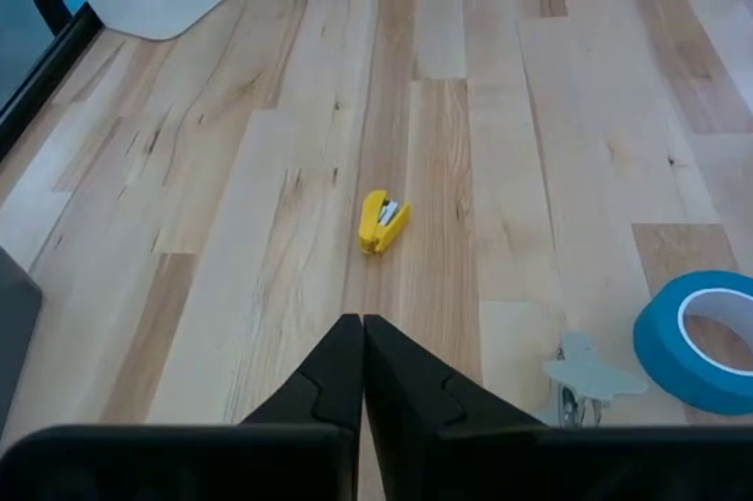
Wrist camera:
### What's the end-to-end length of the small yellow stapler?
about 3.8 centimeters

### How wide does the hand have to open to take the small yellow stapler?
about 2.4 centimeters

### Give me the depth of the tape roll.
about 21.2 centimeters

